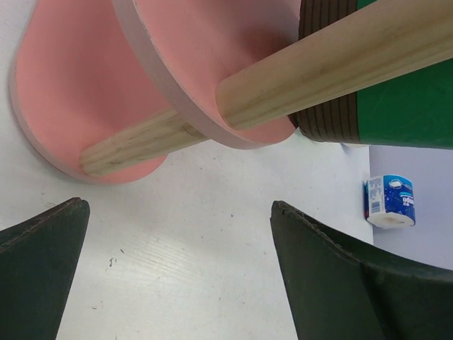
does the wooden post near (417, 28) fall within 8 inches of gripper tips yep
